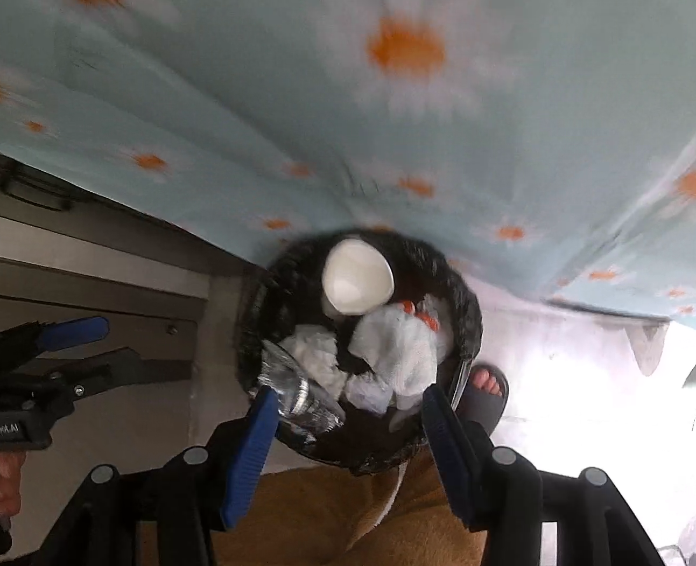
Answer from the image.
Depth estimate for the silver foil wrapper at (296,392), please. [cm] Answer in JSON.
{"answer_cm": 28.5}
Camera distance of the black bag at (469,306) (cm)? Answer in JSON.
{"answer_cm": 27.2}
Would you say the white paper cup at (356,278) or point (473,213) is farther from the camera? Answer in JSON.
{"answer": "white paper cup at (356,278)"}
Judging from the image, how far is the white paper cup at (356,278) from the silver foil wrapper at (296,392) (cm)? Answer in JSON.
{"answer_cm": 12.6}
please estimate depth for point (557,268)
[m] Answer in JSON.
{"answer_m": 0.237}
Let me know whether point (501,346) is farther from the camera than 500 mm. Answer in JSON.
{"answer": true}
